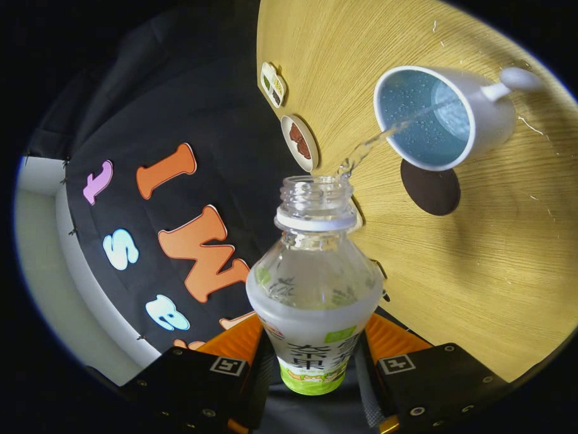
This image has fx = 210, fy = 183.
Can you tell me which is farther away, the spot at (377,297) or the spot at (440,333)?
spot at (440,333)
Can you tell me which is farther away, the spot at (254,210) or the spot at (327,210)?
spot at (254,210)
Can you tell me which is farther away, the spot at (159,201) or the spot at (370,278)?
spot at (159,201)
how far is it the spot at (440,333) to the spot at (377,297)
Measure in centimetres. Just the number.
53.8
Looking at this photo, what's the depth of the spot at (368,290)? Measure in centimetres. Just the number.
7.8
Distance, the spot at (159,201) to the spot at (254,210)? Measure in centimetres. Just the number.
41.5
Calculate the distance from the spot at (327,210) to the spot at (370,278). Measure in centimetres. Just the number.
4.0
